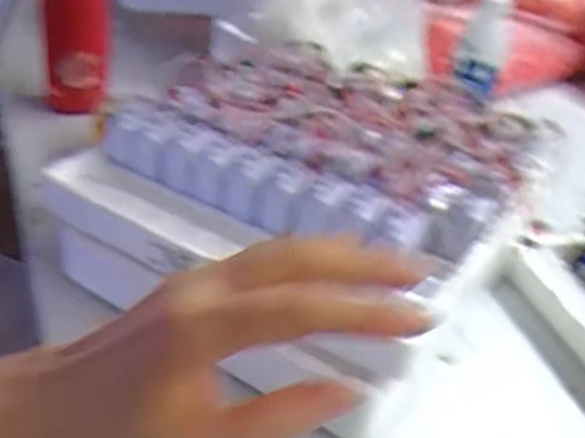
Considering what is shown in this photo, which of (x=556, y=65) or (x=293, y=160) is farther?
(x=556, y=65)

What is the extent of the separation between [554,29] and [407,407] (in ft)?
2.411

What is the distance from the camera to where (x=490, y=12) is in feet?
2.610

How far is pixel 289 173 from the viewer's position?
459 millimetres

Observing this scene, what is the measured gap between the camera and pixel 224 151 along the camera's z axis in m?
0.486

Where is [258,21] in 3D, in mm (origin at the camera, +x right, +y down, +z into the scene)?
(-43, -251, 870)

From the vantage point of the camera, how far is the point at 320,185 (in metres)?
0.460

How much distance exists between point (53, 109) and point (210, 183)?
43.4 centimetres

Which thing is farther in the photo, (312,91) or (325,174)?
(312,91)

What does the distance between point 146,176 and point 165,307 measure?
0.270 meters

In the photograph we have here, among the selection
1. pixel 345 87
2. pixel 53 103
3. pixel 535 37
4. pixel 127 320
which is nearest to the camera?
pixel 127 320

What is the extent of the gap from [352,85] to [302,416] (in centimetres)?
42.2

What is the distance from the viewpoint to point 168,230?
44.9 cm

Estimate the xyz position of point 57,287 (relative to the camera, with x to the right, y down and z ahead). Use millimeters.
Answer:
(-183, 54, 522)

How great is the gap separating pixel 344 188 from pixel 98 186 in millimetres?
178

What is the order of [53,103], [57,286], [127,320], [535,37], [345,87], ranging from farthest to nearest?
[535,37]
[53,103]
[345,87]
[57,286]
[127,320]

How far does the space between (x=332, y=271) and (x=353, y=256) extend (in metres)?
0.012

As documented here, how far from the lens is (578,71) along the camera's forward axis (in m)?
1.059

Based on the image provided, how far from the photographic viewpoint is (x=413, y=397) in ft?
1.415

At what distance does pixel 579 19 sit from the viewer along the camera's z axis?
102.5cm

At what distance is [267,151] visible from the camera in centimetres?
48.0

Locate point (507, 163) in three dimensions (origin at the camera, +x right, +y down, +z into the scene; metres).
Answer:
(0.156, -0.040, 0.512)

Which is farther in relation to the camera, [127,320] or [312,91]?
[312,91]
